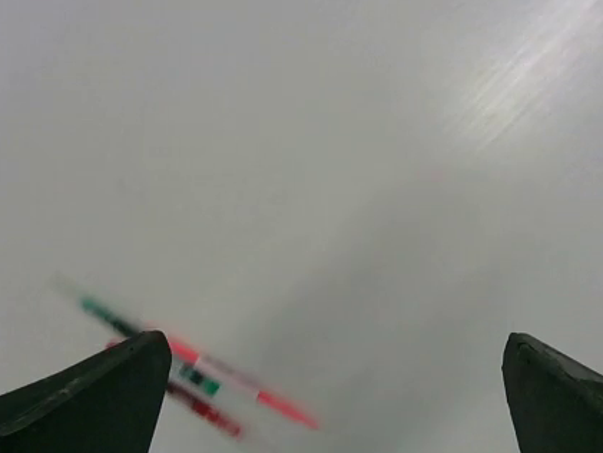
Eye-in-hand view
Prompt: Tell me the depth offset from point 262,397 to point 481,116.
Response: Approx. -5.6 centimeters

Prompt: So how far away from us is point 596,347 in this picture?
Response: Approx. 31.6 centimeters

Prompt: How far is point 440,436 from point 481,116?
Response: Approx. 20.2 centimeters

